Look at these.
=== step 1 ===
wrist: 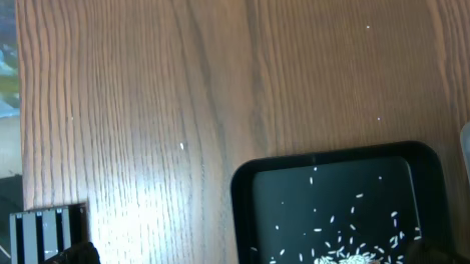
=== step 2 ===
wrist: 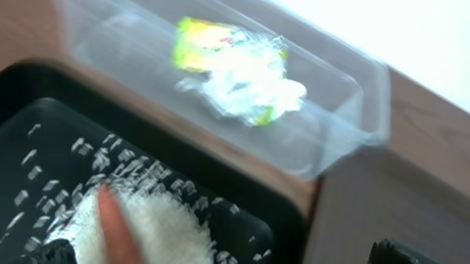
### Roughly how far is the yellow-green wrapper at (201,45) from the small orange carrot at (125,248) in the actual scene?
16.4 cm

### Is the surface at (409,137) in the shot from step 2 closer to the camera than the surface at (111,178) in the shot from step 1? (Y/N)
N

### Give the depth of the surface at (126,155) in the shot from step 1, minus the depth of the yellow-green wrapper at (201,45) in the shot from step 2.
8.3 cm

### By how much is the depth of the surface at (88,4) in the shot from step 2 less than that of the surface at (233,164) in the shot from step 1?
7.2 cm

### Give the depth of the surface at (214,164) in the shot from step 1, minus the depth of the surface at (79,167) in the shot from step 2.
7.5 cm

